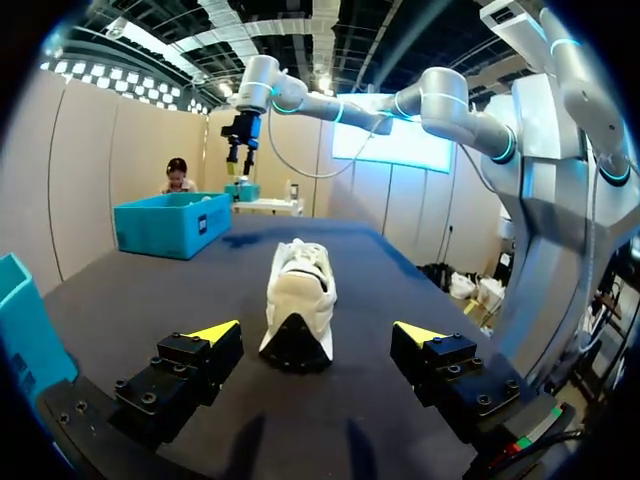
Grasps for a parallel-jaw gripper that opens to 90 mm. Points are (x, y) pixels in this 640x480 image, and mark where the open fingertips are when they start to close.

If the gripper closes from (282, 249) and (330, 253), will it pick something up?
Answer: No

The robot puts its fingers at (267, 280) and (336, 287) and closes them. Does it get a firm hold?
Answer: Yes

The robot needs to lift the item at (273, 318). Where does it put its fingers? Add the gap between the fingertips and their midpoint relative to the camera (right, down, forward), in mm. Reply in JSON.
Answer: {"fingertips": [[265, 278], [335, 289]], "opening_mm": 89, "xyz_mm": [-23, 48, 254]}

